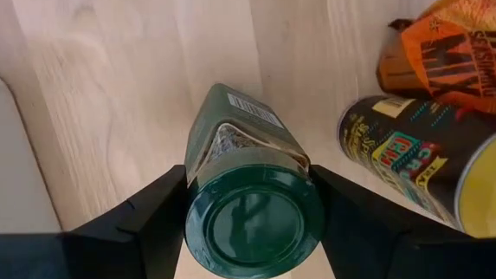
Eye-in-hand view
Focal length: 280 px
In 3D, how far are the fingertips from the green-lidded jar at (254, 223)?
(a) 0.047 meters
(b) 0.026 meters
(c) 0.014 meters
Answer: b
